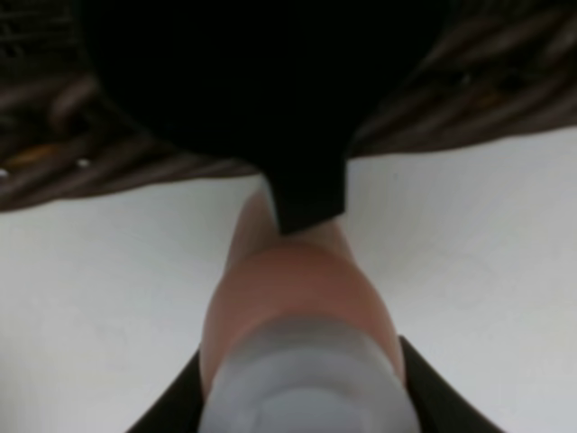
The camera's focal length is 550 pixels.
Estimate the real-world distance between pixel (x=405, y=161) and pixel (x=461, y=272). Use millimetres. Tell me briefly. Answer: Looks like 35 mm.
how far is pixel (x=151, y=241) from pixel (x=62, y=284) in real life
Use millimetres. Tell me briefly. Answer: Somewhere around 27 mm.
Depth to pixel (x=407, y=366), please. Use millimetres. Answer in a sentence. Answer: The camera is 101 mm from pixel (x=407, y=366).
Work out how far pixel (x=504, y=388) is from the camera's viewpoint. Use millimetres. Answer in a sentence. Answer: I'd estimate 156 mm.
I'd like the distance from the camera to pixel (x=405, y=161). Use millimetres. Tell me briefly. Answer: Maybe 146 mm.
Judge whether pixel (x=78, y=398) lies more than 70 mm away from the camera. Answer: Yes.
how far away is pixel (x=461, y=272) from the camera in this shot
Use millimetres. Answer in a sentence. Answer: Pixel (x=461, y=272) sits about 151 mm away.
